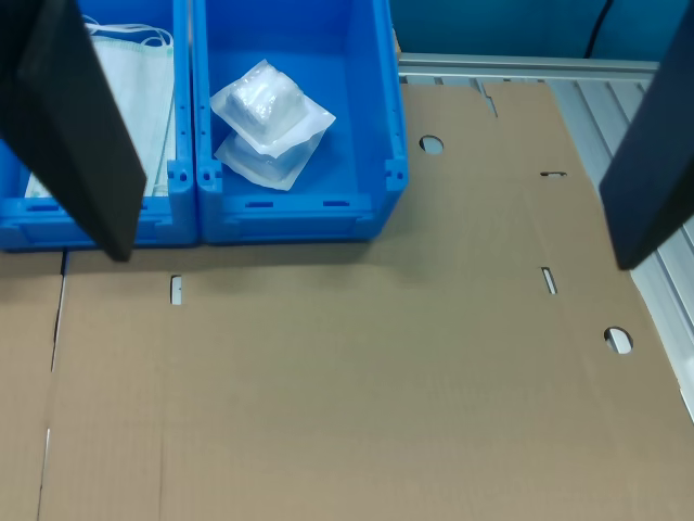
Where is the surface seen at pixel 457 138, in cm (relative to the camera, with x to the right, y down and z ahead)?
(10.7, -12.1, 67.3)

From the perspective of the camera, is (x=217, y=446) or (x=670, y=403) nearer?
(x=217, y=446)

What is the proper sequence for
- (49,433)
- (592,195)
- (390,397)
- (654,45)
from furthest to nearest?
1. (654,45)
2. (592,195)
3. (390,397)
4. (49,433)

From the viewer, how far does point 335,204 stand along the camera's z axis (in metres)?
0.524

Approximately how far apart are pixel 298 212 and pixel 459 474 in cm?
22.4

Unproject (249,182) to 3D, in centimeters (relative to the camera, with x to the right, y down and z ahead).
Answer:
(-8.8, -6.7, 58.7)

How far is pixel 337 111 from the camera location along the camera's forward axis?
0.628 meters

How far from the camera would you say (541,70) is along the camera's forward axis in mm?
762

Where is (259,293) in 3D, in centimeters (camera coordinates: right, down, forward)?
(-7.2, 2.7, 53.1)

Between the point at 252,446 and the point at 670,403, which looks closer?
the point at 252,446

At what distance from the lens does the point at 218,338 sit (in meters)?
0.503

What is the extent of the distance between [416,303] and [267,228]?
0.449ft

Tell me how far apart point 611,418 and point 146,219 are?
0.380 m

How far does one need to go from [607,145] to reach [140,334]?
1.648 feet

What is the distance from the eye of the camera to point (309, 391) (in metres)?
0.491

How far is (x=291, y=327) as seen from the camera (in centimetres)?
51.9

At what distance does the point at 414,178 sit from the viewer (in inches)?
24.88

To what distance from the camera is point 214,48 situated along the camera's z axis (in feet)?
2.055

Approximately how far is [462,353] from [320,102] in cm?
26.8

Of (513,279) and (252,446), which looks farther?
(513,279)

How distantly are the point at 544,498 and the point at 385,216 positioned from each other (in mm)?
235

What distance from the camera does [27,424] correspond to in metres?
0.445

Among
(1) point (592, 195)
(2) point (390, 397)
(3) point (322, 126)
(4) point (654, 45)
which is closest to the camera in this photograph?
(2) point (390, 397)
